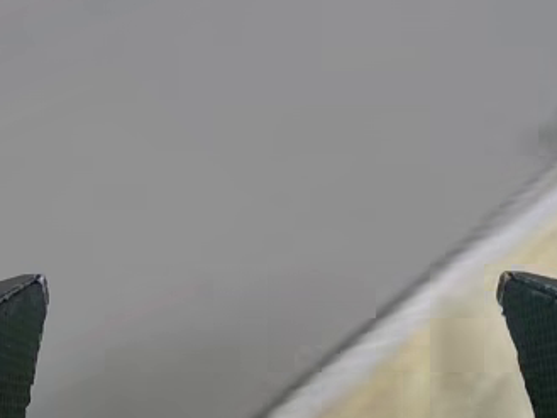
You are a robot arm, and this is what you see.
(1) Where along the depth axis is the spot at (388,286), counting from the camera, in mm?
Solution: 203 mm
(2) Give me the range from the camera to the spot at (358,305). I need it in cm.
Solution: 20.0 cm
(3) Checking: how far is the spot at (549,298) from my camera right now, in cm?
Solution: 9.5 cm
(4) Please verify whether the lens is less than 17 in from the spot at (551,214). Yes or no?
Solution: Yes
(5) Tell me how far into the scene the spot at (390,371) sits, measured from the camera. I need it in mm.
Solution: 181 mm
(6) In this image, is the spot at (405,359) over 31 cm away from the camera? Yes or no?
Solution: No
